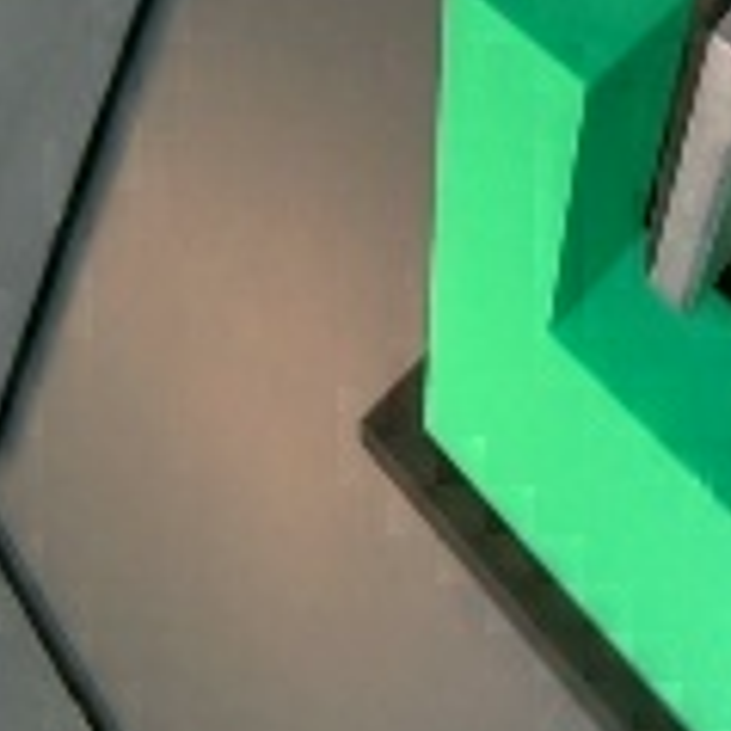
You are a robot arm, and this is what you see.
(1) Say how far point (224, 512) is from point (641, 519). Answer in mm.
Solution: 165
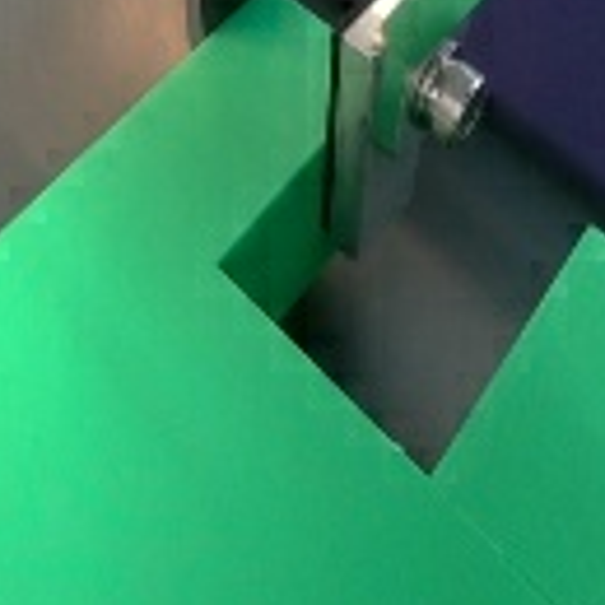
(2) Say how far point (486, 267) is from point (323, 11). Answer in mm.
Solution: 77
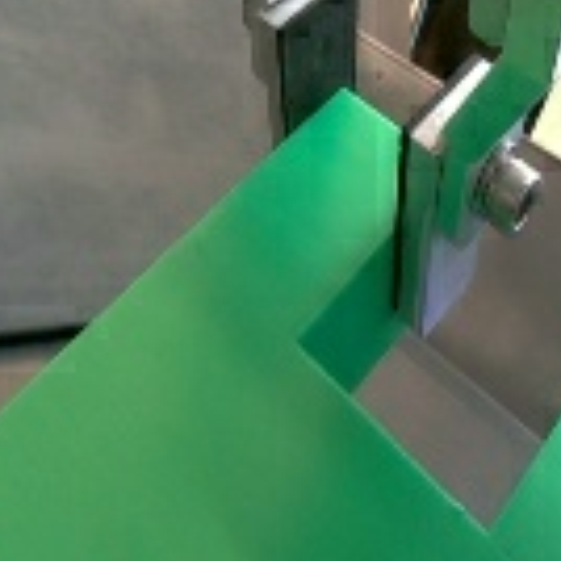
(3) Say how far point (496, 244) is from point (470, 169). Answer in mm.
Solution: 438
